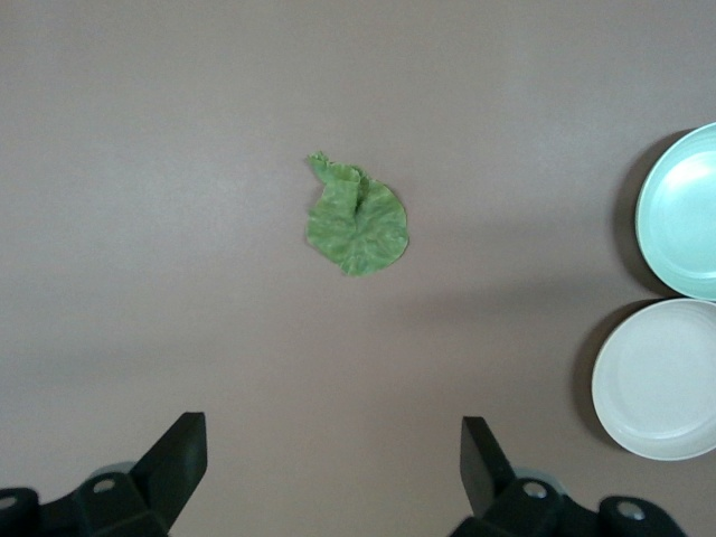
The true width of the green lettuce is 4.4 in.
The pale mint-green plate at column 681, row 213 lies at a distance from the green lettuce at column 358, row 219 of about 14.5 in.
The camera sees the beige-pink plate at column 660, row 382 at a depth of 20.4 in.
